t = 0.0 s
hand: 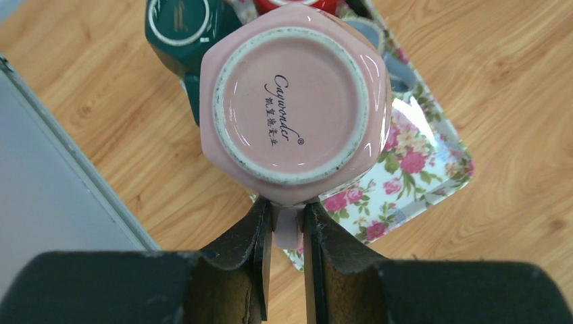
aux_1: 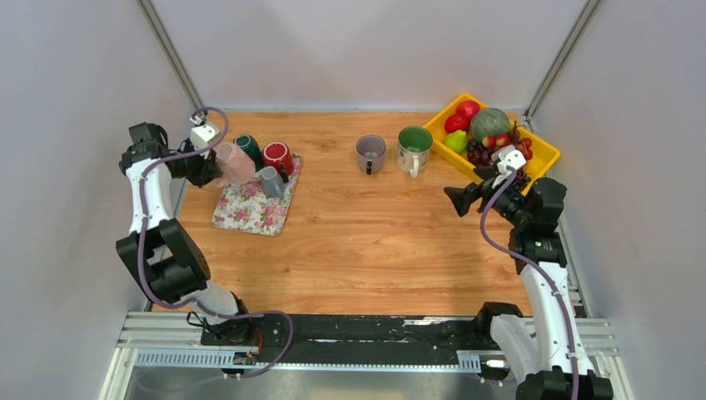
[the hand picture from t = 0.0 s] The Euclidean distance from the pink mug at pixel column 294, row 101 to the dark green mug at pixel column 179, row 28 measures 17.1 cm.
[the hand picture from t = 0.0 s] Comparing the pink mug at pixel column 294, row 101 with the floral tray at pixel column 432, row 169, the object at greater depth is the floral tray.
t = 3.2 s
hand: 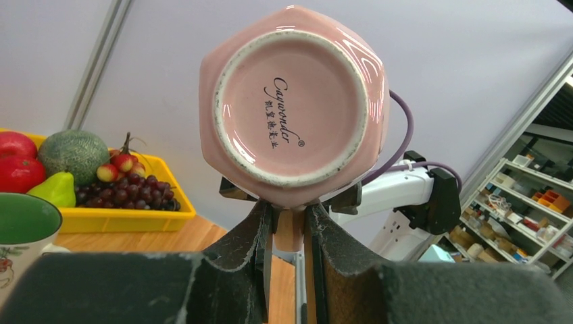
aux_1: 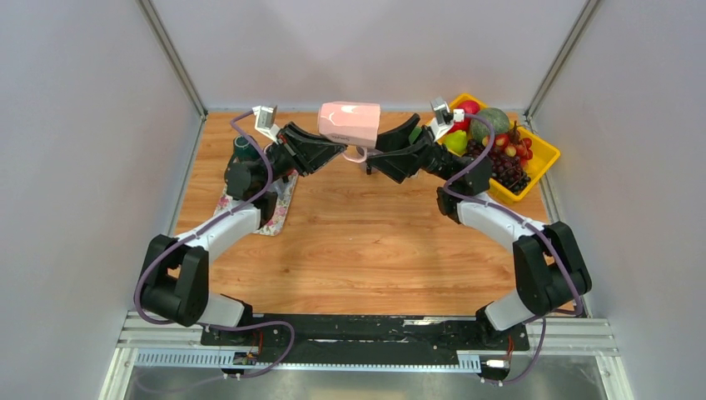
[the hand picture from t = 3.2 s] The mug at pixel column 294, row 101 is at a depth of 8.9 cm.
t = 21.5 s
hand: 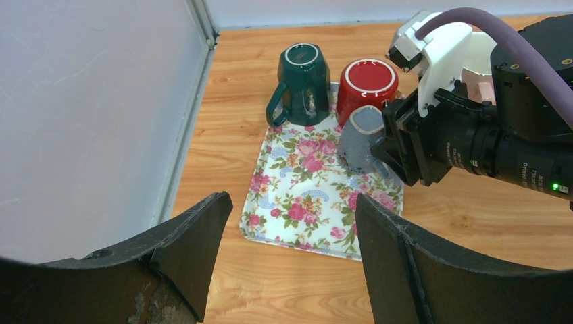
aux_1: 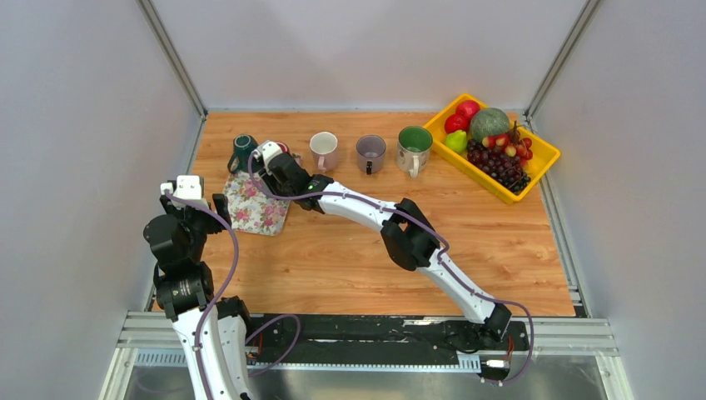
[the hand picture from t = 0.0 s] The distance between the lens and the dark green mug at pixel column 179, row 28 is 21.3 cm.
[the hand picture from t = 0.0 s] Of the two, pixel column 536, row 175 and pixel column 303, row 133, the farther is pixel column 536, row 175.
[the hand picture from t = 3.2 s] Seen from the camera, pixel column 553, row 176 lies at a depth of 397.8 cm.
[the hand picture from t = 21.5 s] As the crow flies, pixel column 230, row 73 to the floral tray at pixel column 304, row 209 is 32.3 cm.
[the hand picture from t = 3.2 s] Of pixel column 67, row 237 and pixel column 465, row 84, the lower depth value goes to pixel column 67, row 237.
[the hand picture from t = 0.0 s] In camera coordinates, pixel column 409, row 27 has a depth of 31.2 cm.
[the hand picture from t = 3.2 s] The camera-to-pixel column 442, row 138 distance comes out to 78.7 cm.
